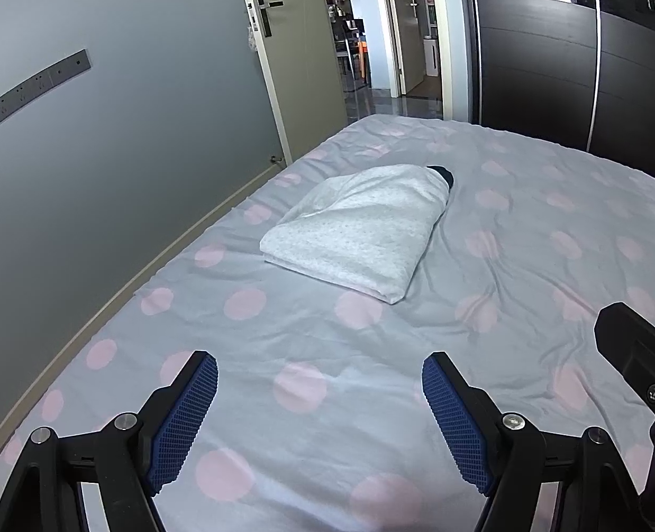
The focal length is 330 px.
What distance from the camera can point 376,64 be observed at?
274.0 cm

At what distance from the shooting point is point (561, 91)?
4.174ft

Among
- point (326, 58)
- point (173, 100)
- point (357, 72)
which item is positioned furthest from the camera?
point (357, 72)

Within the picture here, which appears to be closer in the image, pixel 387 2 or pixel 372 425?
pixel 372 425

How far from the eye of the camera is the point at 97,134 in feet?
3.157

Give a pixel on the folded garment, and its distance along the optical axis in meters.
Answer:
(362, 227), 0.518 meters

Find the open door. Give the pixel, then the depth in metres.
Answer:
(277, 31), 1.307 metres

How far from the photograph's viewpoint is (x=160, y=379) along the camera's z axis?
418 millimetres

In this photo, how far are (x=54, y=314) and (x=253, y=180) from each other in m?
1.228

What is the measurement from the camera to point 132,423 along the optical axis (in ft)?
0.229

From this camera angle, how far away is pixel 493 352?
373 mm

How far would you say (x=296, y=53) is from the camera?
1.481 metres

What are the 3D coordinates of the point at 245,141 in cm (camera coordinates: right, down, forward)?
(-42.0, -64.3, 156.4)

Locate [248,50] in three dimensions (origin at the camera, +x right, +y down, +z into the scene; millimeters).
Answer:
(-385, -1079, 1335)

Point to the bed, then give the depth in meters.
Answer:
(557, 238), 0.497 meters

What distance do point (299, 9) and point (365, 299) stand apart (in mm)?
1727

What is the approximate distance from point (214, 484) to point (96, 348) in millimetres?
360

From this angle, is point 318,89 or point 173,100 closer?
point 173,100

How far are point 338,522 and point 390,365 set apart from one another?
0.203 metres

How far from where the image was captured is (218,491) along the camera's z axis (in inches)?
11.64

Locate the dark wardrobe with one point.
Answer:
(584,42)
